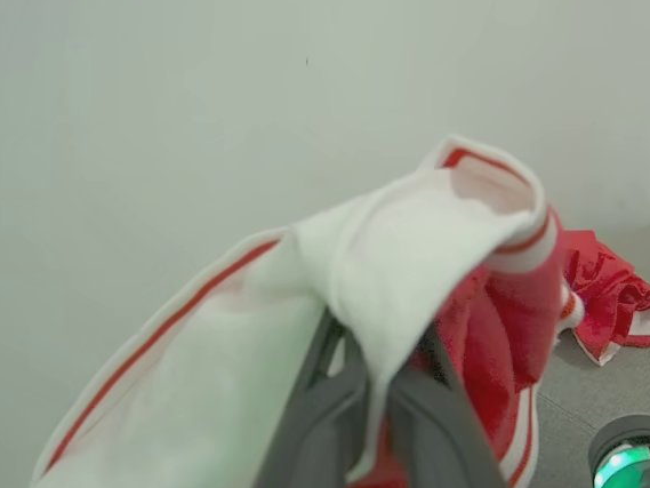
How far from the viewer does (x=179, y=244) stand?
70.7 cm

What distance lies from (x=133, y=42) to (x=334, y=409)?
61.4 centimetres

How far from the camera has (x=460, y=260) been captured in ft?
0.305

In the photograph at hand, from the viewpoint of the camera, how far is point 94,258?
25.74 inches

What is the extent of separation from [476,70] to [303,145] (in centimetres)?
33.9

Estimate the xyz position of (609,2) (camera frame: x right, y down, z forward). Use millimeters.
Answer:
(542, -460, 1025)

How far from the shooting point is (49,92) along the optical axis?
57.9cm

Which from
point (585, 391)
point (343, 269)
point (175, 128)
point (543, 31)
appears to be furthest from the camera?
point (543, 31)

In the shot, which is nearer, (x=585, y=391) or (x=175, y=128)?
(x=585, y=391)

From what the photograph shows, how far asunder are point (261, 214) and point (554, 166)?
2.135 feet

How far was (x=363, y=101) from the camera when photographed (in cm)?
79.0

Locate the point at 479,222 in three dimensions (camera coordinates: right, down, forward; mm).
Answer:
(29, -4, 101)

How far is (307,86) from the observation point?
73.5cm

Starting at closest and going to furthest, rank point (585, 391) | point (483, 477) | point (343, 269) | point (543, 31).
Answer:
point (483, 477) → point (343, 269) → point (585, 391) → point (543, 31)

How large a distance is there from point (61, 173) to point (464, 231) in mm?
598

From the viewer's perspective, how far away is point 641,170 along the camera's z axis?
129.6 cm

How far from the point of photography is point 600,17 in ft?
3.354

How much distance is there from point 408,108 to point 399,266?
2.570 feet

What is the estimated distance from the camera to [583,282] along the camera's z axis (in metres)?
0.551

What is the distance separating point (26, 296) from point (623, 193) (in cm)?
124.1

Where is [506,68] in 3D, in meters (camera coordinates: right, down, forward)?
(0.309, -0.298, 0.929)

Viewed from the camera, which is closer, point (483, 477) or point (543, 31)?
point (483, 477)

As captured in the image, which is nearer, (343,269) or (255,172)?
(343,269)
